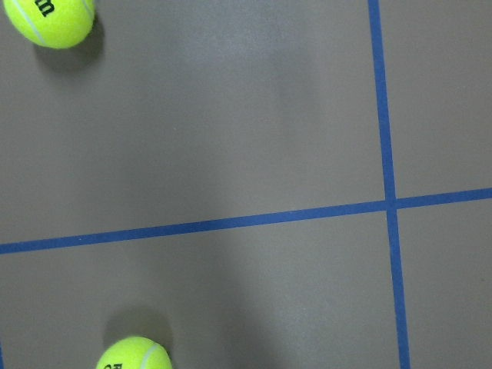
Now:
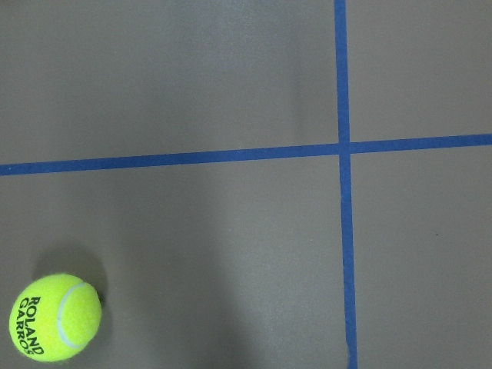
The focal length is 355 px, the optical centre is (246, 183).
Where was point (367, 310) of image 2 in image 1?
[421, 354]
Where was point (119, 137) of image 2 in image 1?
[180, 205]
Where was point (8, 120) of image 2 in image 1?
[76, 195]
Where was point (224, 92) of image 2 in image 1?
[276, 159]
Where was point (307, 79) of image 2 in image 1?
[352, 143]
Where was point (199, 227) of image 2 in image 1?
[258, 284]
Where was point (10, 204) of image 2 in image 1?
[80, 271]
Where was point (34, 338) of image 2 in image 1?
out of view
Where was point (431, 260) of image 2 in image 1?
[479, 305]
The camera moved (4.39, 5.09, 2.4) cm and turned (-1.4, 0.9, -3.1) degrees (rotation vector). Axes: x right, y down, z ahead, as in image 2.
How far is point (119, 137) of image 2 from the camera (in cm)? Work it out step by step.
In image 1: (180, 205)
Lens distortion: small
With the camera's turn undone = (180, 205) rotated by (1.4, -0.9, 3.1) degrees = (173, 193)
Shift in y = 193 - 137 = 56 px
Pixels from centre = 193 - 183 = 10 px
Depth = (focal length * move down - pixels from centre * move ahead) / shift = (355 * 5.09 - 10 * 2.4) / 56 = (1806.95 - 24) / 56 = 1782.95 / 56 = 31.8 cm
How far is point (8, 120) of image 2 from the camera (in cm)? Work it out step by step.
In image 1: (76, 195)
Lens distortion: small
With the camera's turn undone = (76, 195) rotated by (1.4, -0.9, 3.1) degrees = (69, 177)
Shift in x = 69 - 8 = 61 px
Pixels from centre = 69 - 246 = -177 px
Depth = (focal length * move right - pixels from centre * move ahead) / shift = (355 * 4.39 - (-177) * 2.4) / 61 = (1558.45 - (-424.8)) / 61 = 1983.25 / 61 = 32.5 cm
